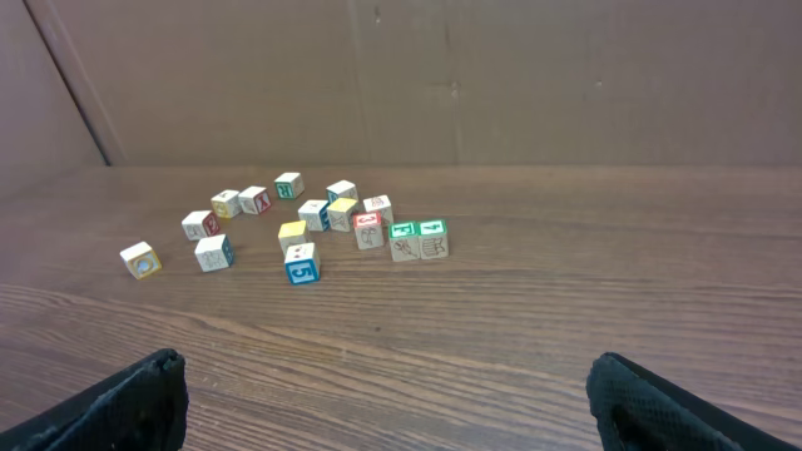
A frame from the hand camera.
From the wrist camera, does the pale picture cube at (213, 249) show up left or right of the gripper? Answer in a sentence.
Compared with the jaws, the pale picture cube at (213, 249) is off to the left.
Left/right offset of the green-edged cube at (405, 233) with respect to the end effector? Answer in a sentence.
The left-right offset of the green-edged cube at (405, 233) with respect to the end effector is 6 mm right.
Can you tell me the distance from the gripper's fingers to the yellow-rimmed cube at (293, 233)? Answer in a sentence.
The gap from the gripper tips to the yellow-rimmed cube at (293, 233) is around 387 mm.
What is the distance between the camera and the pale picture cube at (213, 249)? Answer in a sentence.
The distance between the lens and the pale picture cube at (213, 249) is 461 mm.
what's the forward distance to the green-edged cube at (405, 233) from the fingertips along the gripper's pointing direction
Answer in a sentence.
In the gripper's forward direction, the gap from the tips to the green-edged cube at (405, 233) measures 314 mm.
